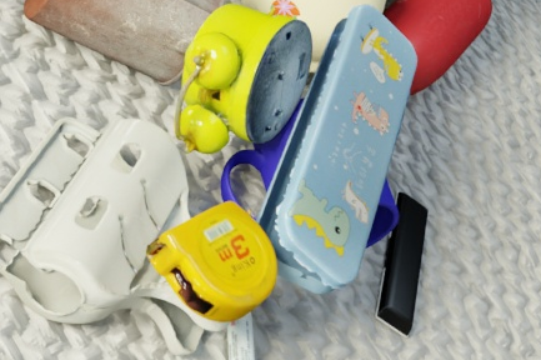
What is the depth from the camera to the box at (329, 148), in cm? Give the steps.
Opposite edges: (380, 12), (296, 284)
Actual span across the line of sight ≈ 17.7 cm
Span in the image = √((380 − 296)² + (284 − 12)²) = 285 px
Focal length ≈ 1150 px
Distance = focal length × actual span ÷ span in the image = 1150 × 17.7 ÷ 285 = 71.4 cm
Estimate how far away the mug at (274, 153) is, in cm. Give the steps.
Opposite edges: (225, 163), (399, 218)
Actual span across the line of sight ≈ 12.1 cm
Span in the image = √((399 − 225)² + (218 − 163)²) = 182 px
Distance = focal length × actual span ÷ span in the image = 1150 × 12.1 ÷ 182 = 76.5 cm
